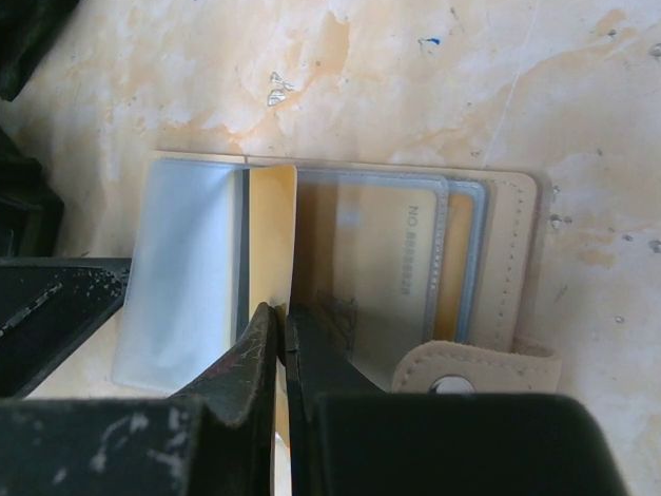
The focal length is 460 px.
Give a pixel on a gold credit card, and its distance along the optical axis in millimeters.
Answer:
(272, 218), 154 millimeters

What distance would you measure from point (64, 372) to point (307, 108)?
22.0 centimetres

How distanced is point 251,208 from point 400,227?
56mm

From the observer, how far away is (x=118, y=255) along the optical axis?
0.224m

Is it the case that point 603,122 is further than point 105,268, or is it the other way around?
point 105,268

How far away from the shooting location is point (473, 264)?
12.8cm

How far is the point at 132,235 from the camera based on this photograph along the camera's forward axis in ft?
0.712

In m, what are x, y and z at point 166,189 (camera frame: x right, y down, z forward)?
(-0.071, -0.025, 0.191)

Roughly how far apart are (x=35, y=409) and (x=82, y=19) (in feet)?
0.884

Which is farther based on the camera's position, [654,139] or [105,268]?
[105,268]

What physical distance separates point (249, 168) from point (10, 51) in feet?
0.611

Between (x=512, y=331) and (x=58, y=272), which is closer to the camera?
(x=512, y=331)

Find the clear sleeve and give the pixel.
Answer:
(181,267)

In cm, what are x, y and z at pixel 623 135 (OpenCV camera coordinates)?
(6.7, -2.6, 10.9)

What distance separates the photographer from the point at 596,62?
0.364 feet

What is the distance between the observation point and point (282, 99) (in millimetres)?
163

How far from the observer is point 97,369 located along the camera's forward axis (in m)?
0.239

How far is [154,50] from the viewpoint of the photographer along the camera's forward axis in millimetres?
203

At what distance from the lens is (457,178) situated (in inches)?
5.12
